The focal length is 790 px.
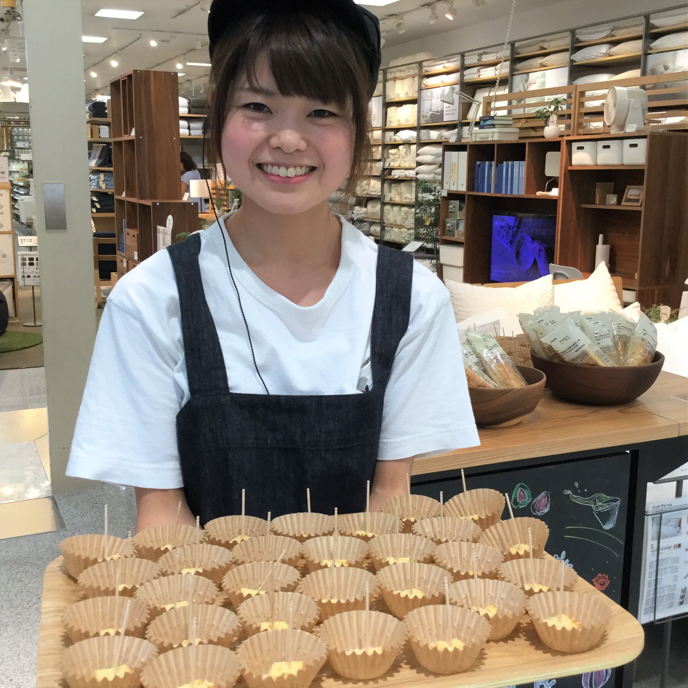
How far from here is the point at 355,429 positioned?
3.87 ft

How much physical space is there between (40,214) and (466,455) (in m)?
2.43

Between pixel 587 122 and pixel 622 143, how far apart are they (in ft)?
2.95

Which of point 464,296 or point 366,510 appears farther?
point 464,296

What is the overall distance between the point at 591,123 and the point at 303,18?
22.2 feet

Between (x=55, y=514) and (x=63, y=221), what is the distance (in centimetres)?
130

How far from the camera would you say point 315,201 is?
45.3 inches

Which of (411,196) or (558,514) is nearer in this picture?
(558,514)

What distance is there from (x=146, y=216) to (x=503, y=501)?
18.3 ft

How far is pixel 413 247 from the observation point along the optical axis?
5.81 meters

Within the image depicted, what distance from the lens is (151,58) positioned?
511 inches

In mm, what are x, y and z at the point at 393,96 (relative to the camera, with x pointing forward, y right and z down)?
(10547, 662, -3316)

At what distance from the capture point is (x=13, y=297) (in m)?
7.41

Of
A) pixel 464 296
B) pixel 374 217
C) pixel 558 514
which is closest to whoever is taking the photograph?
pixel 558 514

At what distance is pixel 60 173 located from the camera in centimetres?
345

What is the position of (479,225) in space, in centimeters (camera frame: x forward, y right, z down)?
(764, 131, -115)

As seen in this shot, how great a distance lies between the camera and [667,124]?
20.0 ft

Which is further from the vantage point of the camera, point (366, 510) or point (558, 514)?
point (558, 514)

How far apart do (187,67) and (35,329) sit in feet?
26.6

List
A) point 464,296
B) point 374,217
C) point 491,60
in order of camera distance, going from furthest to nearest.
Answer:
point 374,217 > point 491,60 > point 464,296

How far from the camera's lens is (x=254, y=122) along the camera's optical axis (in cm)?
109

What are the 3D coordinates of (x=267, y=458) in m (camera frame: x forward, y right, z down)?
(1.17, -0.11, 0.17)

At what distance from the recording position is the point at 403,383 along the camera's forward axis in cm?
125
